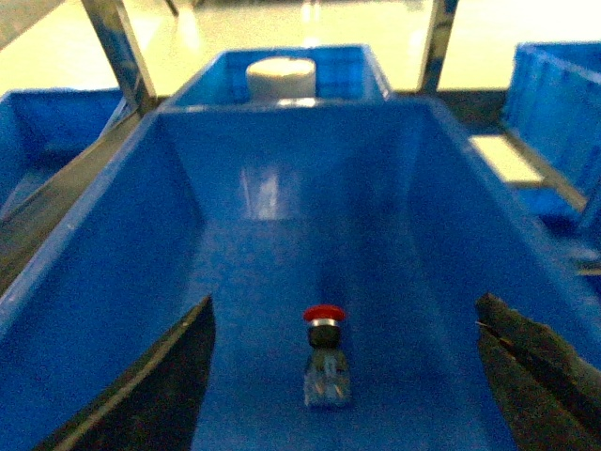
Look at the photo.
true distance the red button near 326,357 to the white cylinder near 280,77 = 0.575 m
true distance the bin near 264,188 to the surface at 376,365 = 0.282 m
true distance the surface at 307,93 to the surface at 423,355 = 0.583 m
